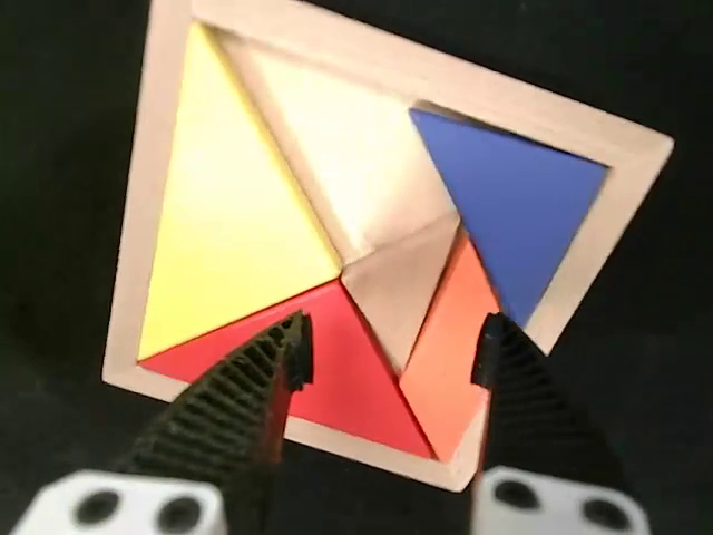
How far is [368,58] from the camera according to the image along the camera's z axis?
0.12 meters

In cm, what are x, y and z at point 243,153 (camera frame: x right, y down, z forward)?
(-2.8, -2.8, 13.4)

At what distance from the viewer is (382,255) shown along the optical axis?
147 millimetres

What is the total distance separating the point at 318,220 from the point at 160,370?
73 mm

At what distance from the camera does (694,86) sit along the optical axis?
0.12m

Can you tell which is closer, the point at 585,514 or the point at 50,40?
the point at 585,514

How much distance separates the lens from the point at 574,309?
0.15 metres

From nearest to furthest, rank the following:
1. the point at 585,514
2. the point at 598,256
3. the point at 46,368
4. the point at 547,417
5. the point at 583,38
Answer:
the point at 585,514
the point at 547,417
the point at 583,38
the point at 598,256
the point at 46,368

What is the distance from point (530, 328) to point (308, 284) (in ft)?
0.22

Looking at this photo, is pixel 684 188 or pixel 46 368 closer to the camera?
pixel 684 188

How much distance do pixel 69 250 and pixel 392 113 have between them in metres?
0.10

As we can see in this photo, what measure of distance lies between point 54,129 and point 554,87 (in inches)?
5.20

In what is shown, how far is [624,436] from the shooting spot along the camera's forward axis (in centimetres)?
17.1

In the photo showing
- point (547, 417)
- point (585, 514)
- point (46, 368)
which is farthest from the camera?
point (46, 368)

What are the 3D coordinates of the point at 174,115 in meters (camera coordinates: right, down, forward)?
(-0.045, -0.037, 0.131)

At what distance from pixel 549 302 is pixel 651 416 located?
0.06 meters

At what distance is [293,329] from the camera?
0.12 m

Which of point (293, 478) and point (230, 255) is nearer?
point (230, 255)

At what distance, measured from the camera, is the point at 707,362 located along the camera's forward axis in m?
0.16

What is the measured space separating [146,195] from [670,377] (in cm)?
16.8

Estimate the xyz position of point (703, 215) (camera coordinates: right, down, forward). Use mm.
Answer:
(96, -12, 138)

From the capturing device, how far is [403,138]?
133 mm

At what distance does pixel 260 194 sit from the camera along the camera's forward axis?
0.454ft
